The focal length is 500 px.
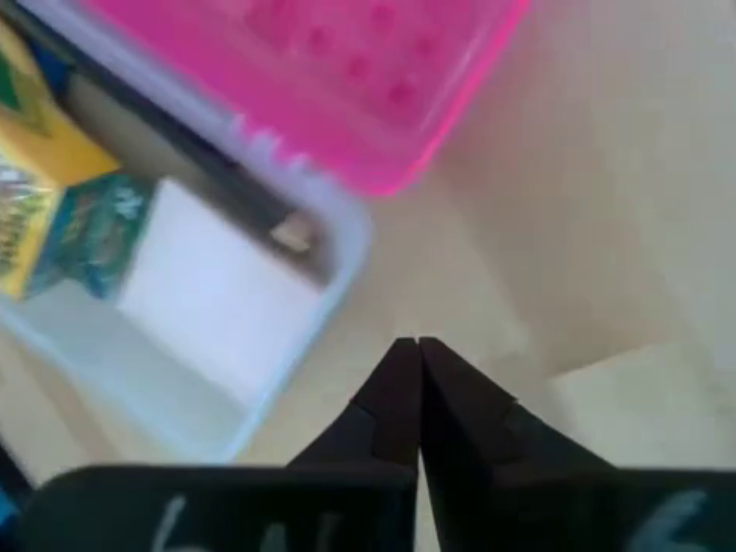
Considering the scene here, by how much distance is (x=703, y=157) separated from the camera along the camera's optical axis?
0.145m

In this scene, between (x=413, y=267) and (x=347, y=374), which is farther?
(x=347, y=374)

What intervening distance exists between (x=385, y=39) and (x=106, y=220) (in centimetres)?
12.4

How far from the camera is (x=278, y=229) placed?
0.624ft

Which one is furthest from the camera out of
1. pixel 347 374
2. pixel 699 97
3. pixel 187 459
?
pixel 187 459

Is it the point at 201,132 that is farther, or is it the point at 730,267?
the point at 201,132

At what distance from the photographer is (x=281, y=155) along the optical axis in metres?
0.183

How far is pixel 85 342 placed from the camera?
0.247 meters

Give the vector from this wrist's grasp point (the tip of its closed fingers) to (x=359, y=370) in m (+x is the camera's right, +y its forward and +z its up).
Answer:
(-0.014, 0.096, -0.021)

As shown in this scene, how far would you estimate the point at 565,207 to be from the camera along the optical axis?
0.527ft

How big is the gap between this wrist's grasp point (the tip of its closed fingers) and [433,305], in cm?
7.8

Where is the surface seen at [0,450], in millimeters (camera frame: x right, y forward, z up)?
(-229, 307, -109)

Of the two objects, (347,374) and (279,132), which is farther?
(347,374)

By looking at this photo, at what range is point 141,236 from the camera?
0.205 metres

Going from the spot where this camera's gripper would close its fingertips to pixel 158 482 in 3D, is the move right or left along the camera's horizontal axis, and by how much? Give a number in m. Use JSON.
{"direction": "left", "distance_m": 0.025}

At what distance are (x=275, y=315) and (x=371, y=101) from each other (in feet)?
0.293

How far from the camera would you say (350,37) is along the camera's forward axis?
162 millimetres

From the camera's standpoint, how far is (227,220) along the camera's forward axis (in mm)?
194

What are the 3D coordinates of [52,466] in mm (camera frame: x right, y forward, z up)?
(-189, 296, -115)

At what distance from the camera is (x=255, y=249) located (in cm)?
19.2

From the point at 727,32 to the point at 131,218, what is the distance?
0.684 feet

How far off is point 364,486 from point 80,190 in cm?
17.6

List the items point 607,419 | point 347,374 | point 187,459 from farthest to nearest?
point 187,459 → point 347,374 → point 607,419

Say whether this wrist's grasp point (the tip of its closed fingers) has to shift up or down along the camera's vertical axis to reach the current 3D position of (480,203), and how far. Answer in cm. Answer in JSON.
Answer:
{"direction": "up", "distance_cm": 4.3}

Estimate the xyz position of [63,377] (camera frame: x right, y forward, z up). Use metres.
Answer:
(-0.164, 0.265, -0.055)

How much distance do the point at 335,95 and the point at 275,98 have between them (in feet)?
0.076

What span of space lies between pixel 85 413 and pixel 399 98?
237mm
